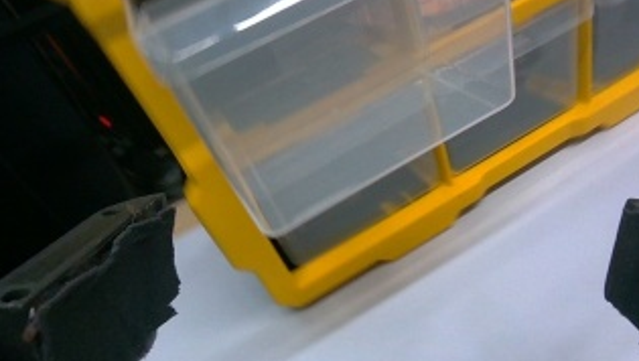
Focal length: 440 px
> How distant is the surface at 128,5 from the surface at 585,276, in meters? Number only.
0.257
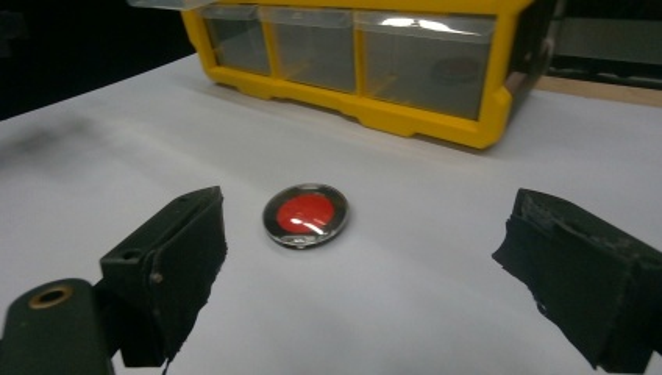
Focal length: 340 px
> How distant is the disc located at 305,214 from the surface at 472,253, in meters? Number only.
0.111
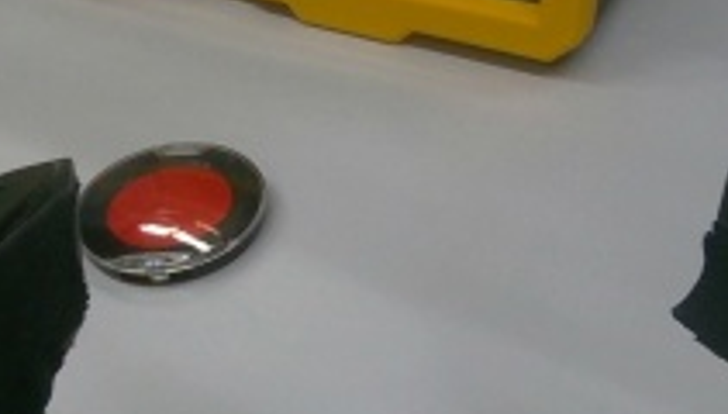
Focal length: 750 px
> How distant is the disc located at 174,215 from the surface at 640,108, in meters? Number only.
0.172
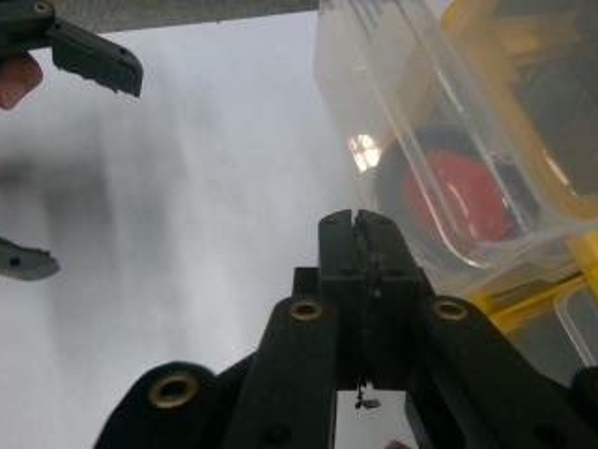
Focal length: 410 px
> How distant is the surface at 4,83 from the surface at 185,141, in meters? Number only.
0.121
